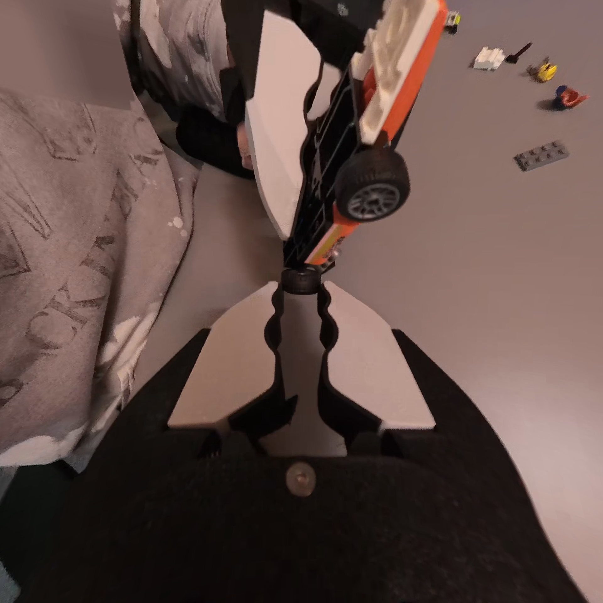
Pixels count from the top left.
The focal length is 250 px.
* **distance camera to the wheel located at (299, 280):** 130 mm
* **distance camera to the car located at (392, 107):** 64 mm
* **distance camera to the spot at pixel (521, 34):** 242 mm
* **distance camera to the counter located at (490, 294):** 185 mm
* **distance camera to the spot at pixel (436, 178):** 221 mm
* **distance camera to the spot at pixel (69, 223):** 174 mm
